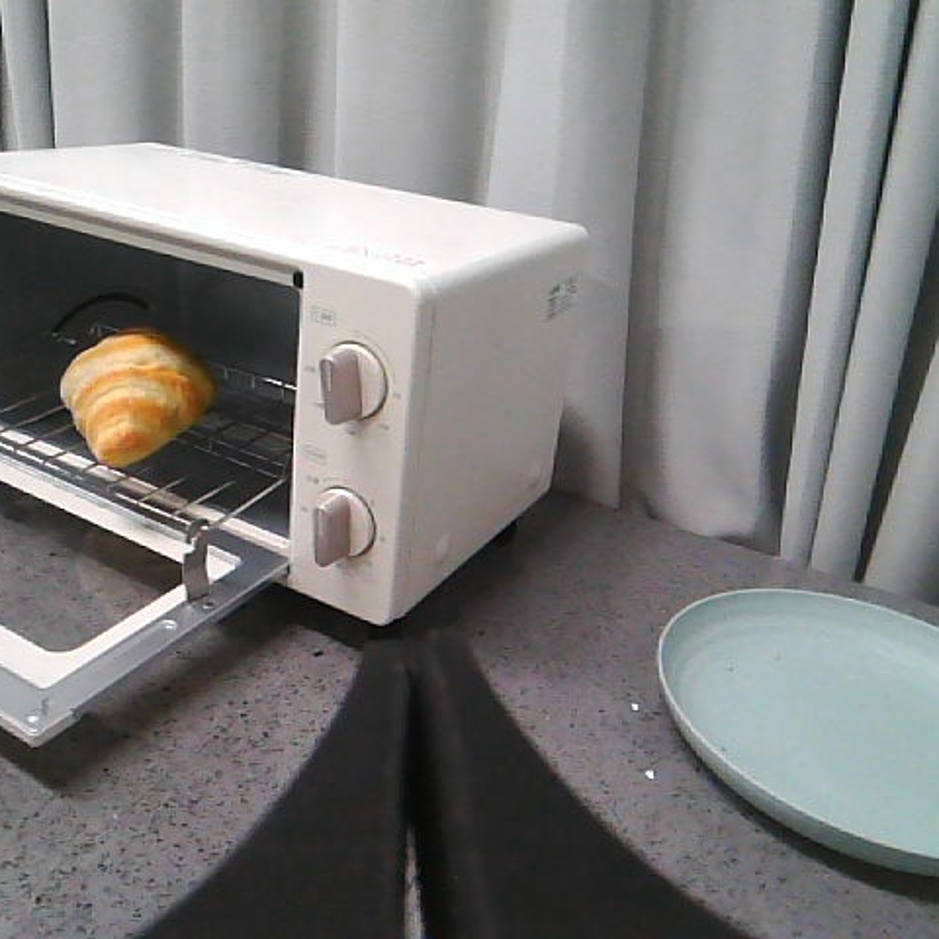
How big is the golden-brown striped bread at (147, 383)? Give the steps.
True size ≈ 7.7 cm
Edges: (77, 427), (194, 356)
Size in the image = √((194 − 77)² + (427 − 356)²) = 137 px
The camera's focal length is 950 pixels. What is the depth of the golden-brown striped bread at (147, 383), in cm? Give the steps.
Depth = focal length × true size / size in the image = 950 × 7.7 / 137 = 53.4 cm
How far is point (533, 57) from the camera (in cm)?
63.7
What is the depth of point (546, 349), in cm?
56.6
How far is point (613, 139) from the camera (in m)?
0.63
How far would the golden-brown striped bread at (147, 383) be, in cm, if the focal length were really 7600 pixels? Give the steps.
Depth = focal length × true size / size in the image = 7600 × 7.7 / 137 = 427.2 cm
